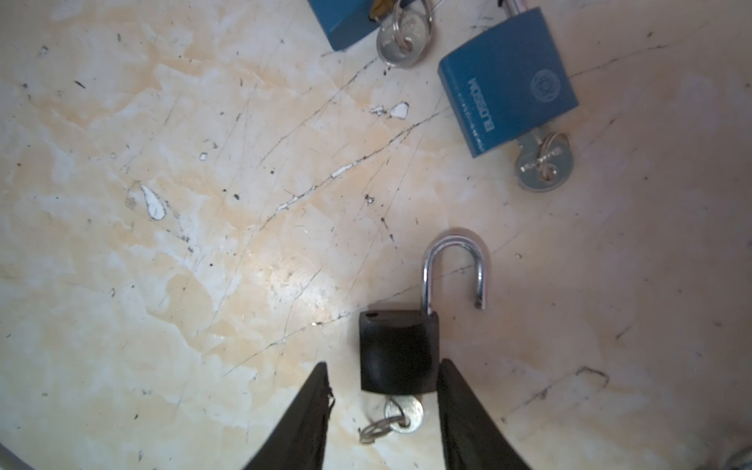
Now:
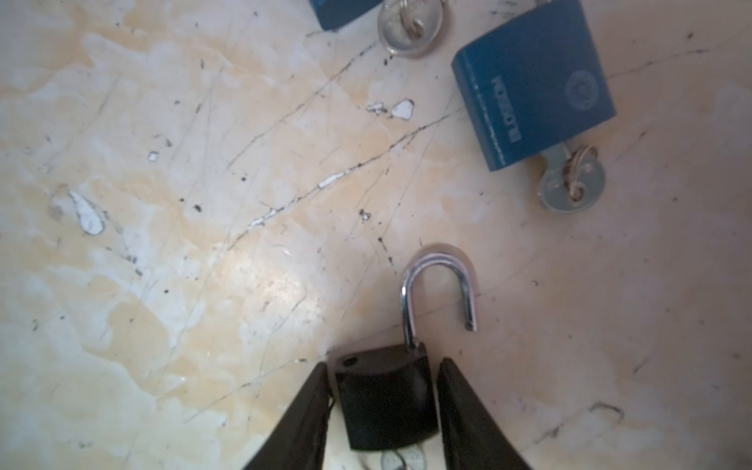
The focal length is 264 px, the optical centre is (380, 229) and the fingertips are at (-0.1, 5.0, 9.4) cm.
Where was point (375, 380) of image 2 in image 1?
[391, 332]
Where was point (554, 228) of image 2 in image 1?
[534, 206]
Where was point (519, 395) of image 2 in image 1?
[509, 358]
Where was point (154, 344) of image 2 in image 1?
[200, 308]
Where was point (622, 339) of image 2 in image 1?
[603, 307]
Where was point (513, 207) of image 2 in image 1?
[496, 189]
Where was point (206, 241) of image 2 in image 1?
[243, 223]
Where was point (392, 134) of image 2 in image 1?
[391, 131]
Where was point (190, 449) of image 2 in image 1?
[227, 399]
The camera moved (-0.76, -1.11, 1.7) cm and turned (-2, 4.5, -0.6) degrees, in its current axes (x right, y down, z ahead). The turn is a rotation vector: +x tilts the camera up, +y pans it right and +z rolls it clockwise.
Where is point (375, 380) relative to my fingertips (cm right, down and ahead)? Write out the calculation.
In image 1: (391, 332)
Lens distortion: small
With the camera's turn undone = (391, 332) rotated by (2, -4.5, 0.6) degrees = (369, 322)
Shift in y = 322 - 380 = -58 px
Pixels from centre = 322 - 229 = 93 px
Depth = (focal length * move down - pixels from centre * move ahead) / shift = (264 * (-1.11) - 93 * 1.7) / (-58) = (-293.04 - 158.1) / (-58) = -451.14 / (-58) = 7.8 cm
Right of the camera: about -0.2 cm
Down from the camera: about 4.2 cm
Offset = (right, down, depth) - fingertips = (-0.2, 4.2, 7.8) - (-0.1, 5.0, 9.4) = (-0.1, -0.8, -1.6) cm
Is that point where the fingertips would close? maybe
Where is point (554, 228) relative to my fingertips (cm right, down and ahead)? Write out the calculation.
In image 1: (534, 206)
Lens distortion: small
With the camera's turn undone = (534, 206) rotated by (2, -4.5, 0.6) degrees = (508, 199)
Shift in x = 508 - 554 = -46 px
Pixels from centre = 508 - 380 = 128 px
Depth = (focal length * move right - pixels from centre * move ahead) / shift = (264 * (-0.76) - 128 * 1.7) / (-46) = (-200.64 - 217.6) / (-46) = -418.24 / (-46) = 9.1 cm
Right of the camera = (x - centre x) * depth / focal length = (554 - 380) * 9.1 / 264 = 6.0 cm
Down from the camera = (y - centre y) * depth / focal length = (228 - 229) * 9.1 / 264 = 0.0 cm
Offset = (right, down, depth) - fingertips = (6.0, 0.0, 9.1) - (-0.1, 5.0, 9.4) = (6.1, -5.0, -0.3) cm
Is that point where the fingertips would close? no
